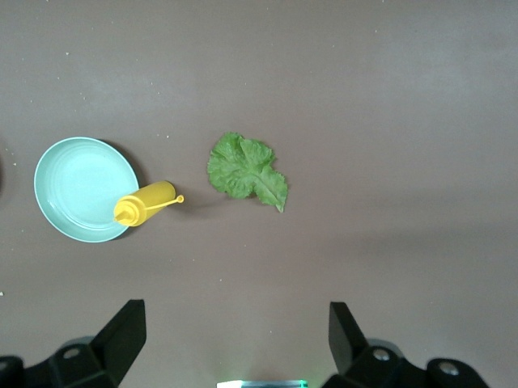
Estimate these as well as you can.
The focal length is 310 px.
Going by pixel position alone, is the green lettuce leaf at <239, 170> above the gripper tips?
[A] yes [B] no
A
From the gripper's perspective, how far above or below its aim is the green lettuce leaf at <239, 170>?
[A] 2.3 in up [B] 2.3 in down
A
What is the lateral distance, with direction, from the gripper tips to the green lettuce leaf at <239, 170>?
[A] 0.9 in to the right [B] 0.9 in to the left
B
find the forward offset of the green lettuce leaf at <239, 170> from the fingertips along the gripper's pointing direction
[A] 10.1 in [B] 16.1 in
B
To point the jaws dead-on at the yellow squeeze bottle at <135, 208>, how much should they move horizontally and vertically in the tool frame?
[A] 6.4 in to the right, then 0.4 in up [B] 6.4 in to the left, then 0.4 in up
B
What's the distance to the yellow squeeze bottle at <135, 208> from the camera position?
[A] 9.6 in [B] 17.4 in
B
